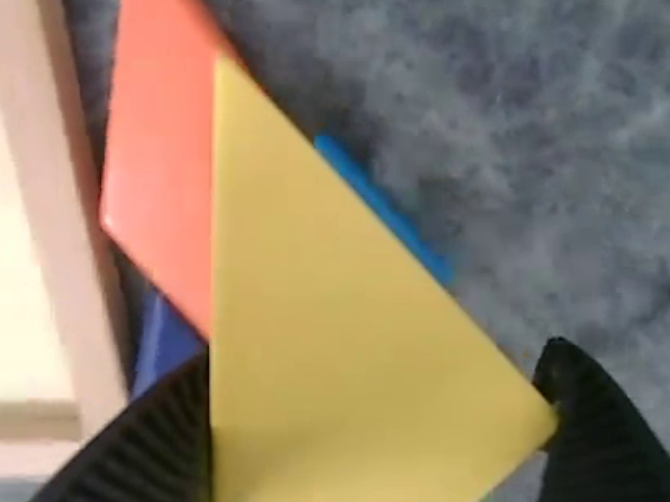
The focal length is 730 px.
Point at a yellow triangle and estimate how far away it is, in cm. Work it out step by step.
Location: (326, 339)
Edge pixels: (213, 345), (492, 345)
Apparent span = 492 - 213 = 279 px
Physical span: about 4.0 cm
Distance = focal length * physical span / apparent span = 730 * 4.0 / 279 = 10.5 cm
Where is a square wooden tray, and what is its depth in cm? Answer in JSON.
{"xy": [61, 175], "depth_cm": 12.0}
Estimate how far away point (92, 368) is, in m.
0.139
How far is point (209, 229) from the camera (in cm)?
12.5
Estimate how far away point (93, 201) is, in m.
0.126
